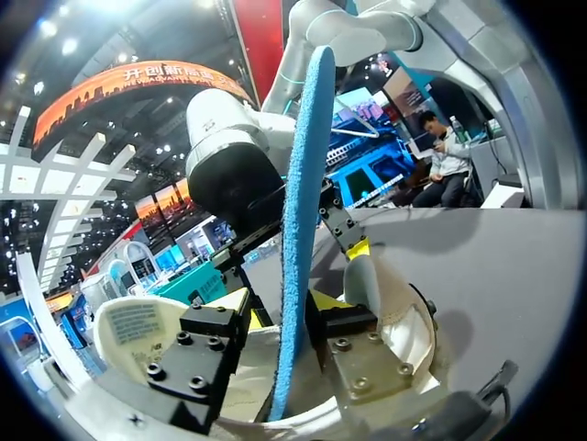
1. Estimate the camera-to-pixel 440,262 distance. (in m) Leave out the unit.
0.19
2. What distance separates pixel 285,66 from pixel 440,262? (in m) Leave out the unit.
0.52
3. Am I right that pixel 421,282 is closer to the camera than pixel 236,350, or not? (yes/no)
No
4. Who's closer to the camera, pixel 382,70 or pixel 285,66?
pixel 285,66
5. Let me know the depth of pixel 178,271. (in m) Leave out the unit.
5.02
